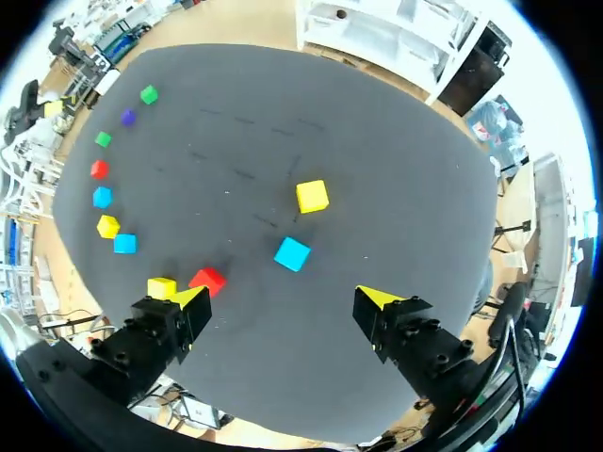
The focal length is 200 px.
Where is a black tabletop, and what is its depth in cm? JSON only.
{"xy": [377, 142], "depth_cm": 27.0}
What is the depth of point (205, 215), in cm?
26.5
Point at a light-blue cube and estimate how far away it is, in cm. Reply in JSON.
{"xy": [293, 253], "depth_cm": 22.1}
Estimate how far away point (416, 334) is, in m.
0.053
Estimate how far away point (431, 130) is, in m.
0.271
